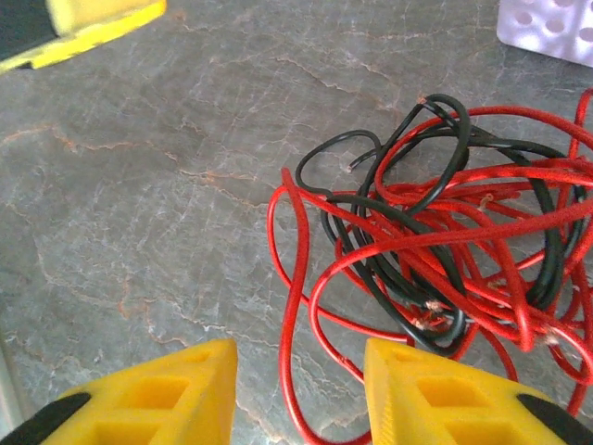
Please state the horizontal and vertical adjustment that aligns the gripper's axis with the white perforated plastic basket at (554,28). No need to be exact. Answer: Right: 12 cm, up: 8 cm.
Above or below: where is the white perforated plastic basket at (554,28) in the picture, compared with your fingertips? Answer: Above.
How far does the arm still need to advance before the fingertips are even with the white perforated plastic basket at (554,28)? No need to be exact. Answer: ~12 cm.
